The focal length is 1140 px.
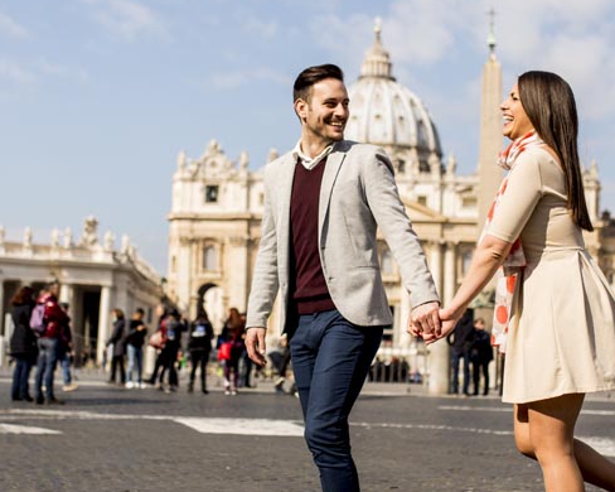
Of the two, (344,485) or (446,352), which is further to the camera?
(446,352)

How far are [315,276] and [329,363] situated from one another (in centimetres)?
30

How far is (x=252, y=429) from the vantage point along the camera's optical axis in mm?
10294

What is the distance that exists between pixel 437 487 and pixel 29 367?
9266mm

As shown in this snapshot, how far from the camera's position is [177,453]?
25.7 ft

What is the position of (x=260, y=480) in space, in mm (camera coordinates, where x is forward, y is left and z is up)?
(6393, 265, -1309)

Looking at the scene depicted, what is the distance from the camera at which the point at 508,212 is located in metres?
3.35

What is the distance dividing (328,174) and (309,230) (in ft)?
0.62

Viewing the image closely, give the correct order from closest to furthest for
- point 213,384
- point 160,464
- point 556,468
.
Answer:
point 556,468 < point 160,464 < point 213,384

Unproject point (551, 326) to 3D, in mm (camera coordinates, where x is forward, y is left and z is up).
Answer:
(3326, -709, -233)

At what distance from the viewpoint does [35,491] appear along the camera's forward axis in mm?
5707

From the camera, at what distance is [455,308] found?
3.40m

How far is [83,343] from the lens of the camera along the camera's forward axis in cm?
4242

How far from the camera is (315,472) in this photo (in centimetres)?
674

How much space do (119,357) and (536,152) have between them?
62.7ft

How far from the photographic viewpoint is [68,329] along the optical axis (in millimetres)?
14811

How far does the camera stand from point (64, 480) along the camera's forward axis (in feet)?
20.3

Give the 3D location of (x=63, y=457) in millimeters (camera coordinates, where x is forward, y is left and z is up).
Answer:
(7351, 1571, -1360)

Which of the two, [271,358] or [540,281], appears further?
[271,358]

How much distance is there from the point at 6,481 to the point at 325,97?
11.0ft

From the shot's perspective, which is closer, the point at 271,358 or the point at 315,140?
the point at 315,140

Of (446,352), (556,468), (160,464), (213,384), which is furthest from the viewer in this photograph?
(213,384)

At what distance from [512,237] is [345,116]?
2.40ft
